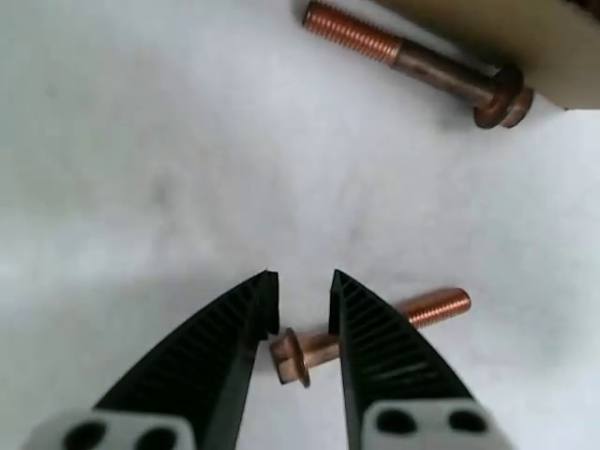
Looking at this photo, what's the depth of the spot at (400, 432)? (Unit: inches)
2.9 in

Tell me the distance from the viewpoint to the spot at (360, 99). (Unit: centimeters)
14.3 cm

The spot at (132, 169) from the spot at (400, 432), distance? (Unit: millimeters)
107 mm

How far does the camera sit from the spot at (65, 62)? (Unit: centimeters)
12.5 cm

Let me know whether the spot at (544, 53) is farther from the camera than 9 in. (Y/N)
N

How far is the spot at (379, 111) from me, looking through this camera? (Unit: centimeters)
14.5 cm

